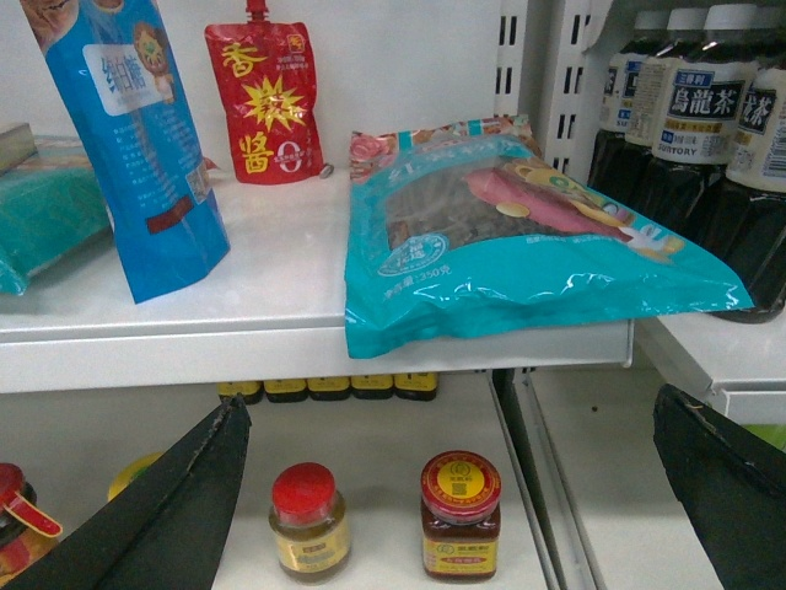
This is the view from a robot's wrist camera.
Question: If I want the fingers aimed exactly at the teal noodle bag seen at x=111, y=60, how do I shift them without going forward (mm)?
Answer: 160 millimetres left; 51 millimetres up

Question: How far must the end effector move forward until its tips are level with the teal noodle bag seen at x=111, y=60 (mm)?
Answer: 214 millimetres

